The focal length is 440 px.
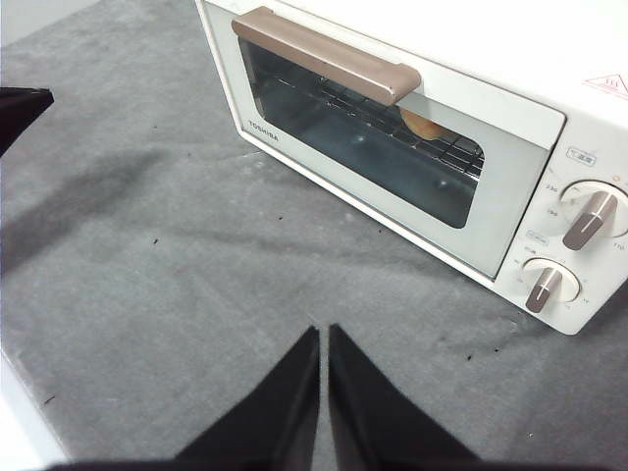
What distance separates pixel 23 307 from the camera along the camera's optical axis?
403 mm

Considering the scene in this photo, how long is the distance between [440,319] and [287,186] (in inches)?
8.06

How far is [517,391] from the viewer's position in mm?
328

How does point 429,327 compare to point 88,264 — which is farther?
point 88,264

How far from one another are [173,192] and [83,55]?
1.091 ft

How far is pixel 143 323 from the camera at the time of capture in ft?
1.262

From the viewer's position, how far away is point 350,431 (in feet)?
0.280

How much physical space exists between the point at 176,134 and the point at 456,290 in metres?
0.363

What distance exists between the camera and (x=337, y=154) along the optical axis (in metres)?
0.393

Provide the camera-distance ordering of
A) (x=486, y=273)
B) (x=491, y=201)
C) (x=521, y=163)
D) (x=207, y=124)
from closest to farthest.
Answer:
(x=521, y=163), (x=491, y=201), (x=486, y=273), (x=207, y=124)

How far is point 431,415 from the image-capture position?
1.059 ft

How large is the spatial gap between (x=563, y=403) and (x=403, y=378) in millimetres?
114

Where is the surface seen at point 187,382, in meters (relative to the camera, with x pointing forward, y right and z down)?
(0.351, -0.106, 0.117)

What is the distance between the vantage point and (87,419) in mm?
341

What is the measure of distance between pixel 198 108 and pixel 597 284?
18.33 inches

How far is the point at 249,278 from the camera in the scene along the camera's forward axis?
0.402m

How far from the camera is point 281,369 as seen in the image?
0.095 m

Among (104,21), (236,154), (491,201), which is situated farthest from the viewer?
(104,21)

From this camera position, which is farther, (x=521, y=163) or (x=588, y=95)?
(x=521, y=163)

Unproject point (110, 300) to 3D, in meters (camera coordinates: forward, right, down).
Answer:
(0.400, -0.190, 0.060)

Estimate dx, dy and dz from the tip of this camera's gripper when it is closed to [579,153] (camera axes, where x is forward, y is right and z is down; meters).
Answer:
(0.095, 0.125, -0.069)

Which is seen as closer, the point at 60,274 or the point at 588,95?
the point at 588,95

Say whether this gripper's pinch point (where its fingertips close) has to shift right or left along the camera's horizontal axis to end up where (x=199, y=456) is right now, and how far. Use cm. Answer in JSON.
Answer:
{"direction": "left", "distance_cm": 1.9}

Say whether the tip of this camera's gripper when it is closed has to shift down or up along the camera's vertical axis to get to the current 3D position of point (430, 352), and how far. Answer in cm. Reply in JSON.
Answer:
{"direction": "down", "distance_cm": 6.4}

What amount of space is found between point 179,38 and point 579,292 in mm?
613

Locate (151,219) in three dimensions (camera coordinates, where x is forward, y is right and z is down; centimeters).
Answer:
(45.2, -17.3, -1.5)

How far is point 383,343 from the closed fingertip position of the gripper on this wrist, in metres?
0.245
